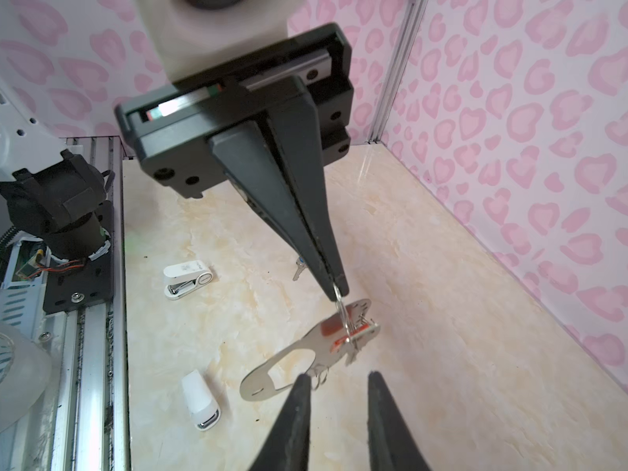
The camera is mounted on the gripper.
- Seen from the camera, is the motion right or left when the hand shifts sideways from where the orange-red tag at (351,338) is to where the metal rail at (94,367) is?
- Left
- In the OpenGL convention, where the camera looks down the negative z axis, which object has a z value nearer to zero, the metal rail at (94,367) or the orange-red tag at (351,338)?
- The orange-red tag
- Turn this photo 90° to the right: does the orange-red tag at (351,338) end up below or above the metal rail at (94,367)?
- Below
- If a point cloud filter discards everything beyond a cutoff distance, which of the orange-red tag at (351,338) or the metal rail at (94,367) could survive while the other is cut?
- The orange-red tag
